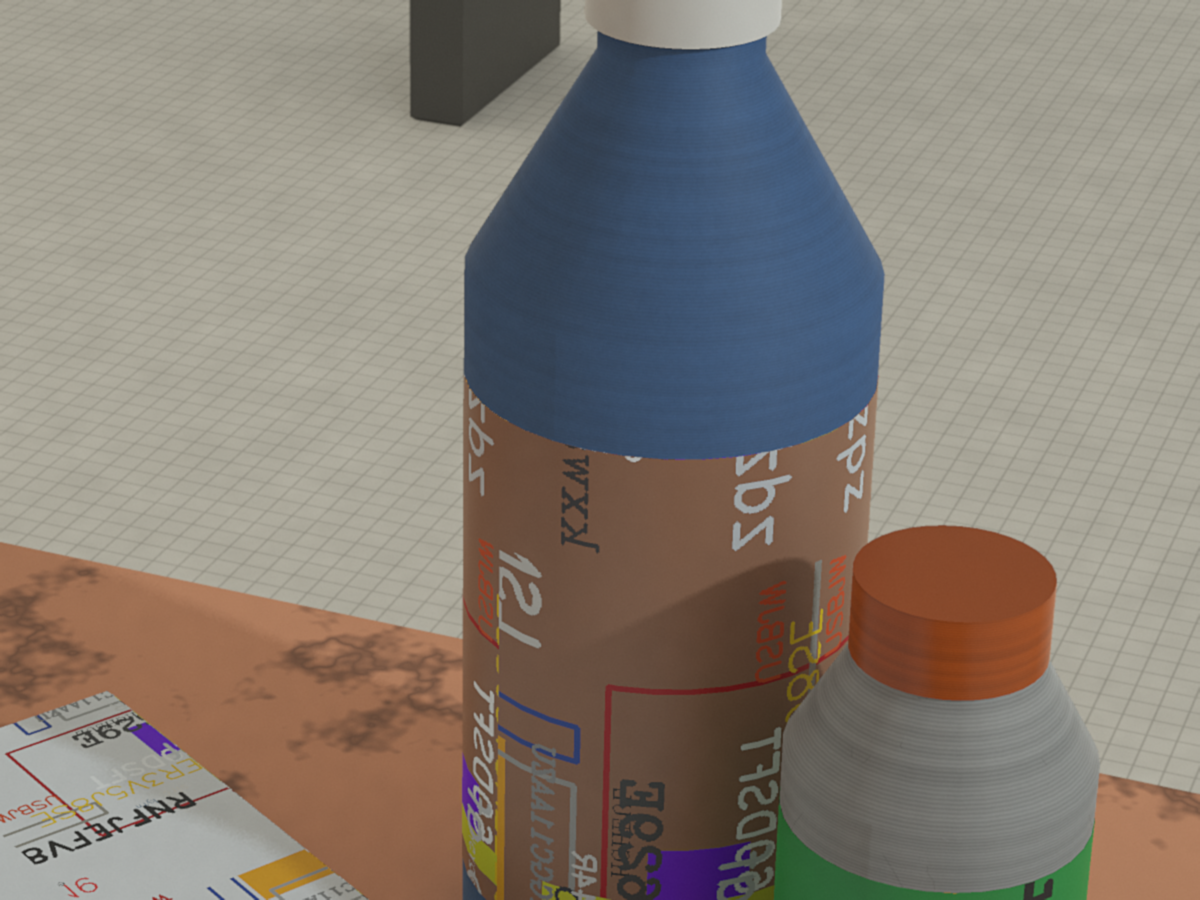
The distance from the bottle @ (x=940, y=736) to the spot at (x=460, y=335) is 2112 mm.
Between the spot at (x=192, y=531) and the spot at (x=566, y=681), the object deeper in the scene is the spot at (x=192, y=531).
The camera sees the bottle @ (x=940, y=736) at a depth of 470 mm.
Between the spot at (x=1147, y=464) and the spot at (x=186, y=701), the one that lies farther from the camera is the spot at (x=1147, y=464).
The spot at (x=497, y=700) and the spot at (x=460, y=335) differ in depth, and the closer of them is the spot at (x=497, y=700).
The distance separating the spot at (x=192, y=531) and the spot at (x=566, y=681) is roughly 1773 mm.
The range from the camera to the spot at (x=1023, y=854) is 473 mm.
